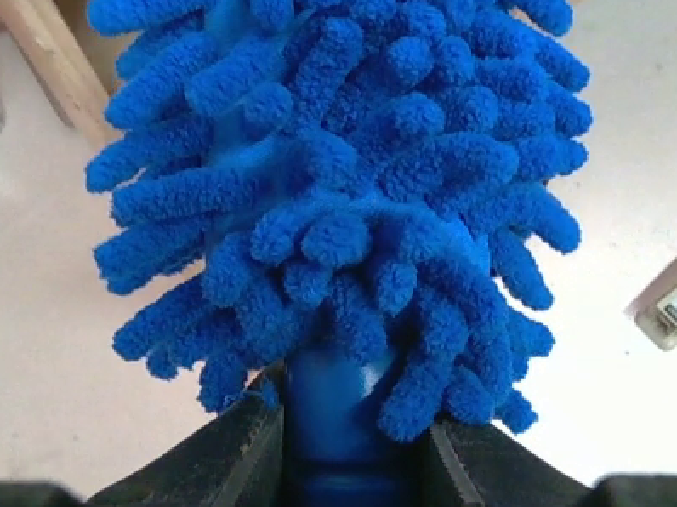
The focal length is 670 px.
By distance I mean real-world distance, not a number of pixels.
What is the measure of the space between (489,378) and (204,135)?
0.062 metres

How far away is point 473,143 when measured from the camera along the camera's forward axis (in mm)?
104

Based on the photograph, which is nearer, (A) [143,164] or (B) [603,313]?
(A) [143,164]

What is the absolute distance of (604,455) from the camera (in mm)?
428

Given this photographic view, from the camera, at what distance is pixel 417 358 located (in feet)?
0.343

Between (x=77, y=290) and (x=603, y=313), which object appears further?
(x=77, y=290)

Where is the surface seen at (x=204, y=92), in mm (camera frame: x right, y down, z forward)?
(-21, -25, 106)

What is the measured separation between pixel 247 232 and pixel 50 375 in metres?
0.443

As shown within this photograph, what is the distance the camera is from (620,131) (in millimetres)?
543

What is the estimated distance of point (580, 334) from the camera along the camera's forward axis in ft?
1.536

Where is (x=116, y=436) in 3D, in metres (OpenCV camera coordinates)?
(-0.156, 0.128, 0.466)

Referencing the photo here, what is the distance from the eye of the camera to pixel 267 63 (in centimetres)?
10.8

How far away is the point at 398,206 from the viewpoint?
105 millimetres

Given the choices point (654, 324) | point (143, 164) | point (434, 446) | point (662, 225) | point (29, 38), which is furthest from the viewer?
point (662, 225)

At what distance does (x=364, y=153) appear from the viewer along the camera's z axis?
0.107 m

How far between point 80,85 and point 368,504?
20.5cm

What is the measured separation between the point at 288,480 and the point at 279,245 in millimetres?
40

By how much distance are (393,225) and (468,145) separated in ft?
0.057

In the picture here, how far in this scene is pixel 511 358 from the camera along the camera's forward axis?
0.108 m

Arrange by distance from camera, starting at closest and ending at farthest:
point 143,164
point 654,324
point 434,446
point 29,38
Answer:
1. point 434,446
2. point 143,164
3. point 29,38
4. point 654,324

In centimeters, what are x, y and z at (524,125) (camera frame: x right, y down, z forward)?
(3.1, -2.1, 11.2)

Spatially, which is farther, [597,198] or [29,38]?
[597,198]

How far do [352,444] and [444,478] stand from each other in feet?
0.078
